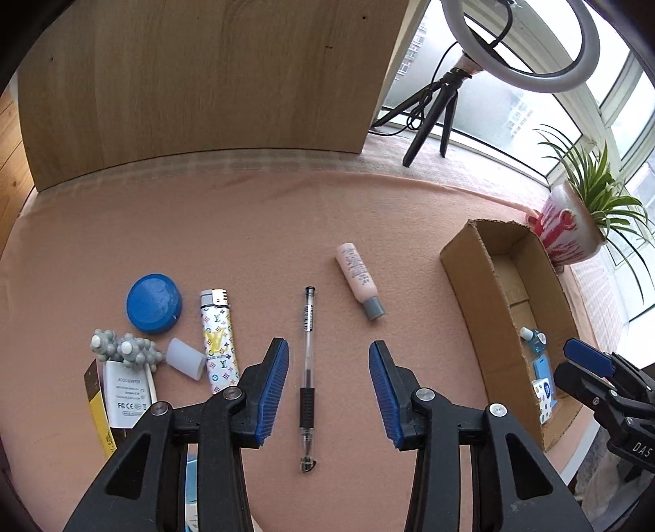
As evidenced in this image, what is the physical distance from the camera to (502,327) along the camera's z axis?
19.2 centimetres

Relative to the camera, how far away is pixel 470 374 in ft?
0.713

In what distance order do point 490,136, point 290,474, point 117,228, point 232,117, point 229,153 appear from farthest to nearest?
point 490,136, point 229,153, point 232,117, point 117,228, point 290,474

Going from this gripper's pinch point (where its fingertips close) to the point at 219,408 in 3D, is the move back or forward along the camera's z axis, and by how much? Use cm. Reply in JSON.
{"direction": "back", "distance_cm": 6.4}

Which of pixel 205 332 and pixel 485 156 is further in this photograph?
pixel 485 156

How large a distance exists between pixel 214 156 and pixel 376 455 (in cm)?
36.8

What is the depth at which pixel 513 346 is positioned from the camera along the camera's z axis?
0.178 meters

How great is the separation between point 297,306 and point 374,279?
80mm

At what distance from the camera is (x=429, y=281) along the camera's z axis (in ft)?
0.847

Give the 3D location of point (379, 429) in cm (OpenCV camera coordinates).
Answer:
(4.0, 12.2, 17.4)

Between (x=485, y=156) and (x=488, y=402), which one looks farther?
(x=485, y=156)

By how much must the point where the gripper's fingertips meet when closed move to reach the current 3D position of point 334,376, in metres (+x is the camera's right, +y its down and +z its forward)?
(0.004, 0.042, 0.058)

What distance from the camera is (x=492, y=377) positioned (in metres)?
0.203

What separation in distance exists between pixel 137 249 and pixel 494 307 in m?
0.346

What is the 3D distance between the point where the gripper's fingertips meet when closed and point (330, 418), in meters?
0.082

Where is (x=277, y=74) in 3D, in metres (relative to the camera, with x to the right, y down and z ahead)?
(-0.061, -0.243, 0.221)

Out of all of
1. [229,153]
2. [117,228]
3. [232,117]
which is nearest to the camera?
[117,228]

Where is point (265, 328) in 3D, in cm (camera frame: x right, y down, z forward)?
(-5.0, 4.0, 19.2)

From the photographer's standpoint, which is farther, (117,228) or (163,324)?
(117,228)

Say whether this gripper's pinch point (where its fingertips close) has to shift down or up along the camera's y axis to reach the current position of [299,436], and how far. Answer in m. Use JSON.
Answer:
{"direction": "down", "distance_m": 0.081}

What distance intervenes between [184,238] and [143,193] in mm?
96

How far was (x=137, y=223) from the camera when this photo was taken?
202 millimetres

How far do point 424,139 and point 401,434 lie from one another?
1.323 feet

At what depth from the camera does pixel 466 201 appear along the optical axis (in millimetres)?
365

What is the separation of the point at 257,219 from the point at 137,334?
6.21 inches

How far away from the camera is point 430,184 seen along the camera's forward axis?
345mm

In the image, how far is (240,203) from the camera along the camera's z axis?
244mm
